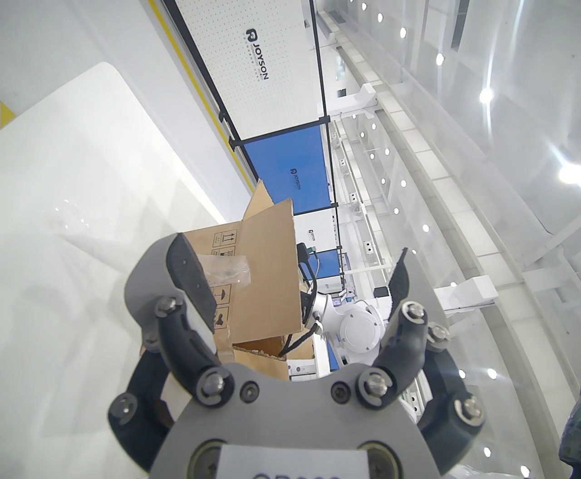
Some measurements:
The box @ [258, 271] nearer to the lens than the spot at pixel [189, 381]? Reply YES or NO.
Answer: NO
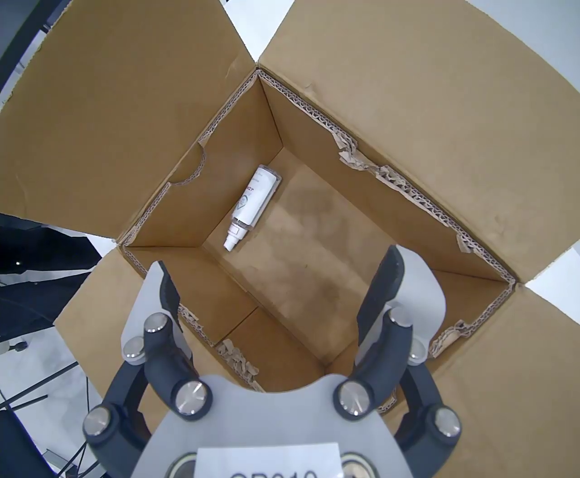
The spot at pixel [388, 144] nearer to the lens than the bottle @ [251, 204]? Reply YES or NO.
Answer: YES
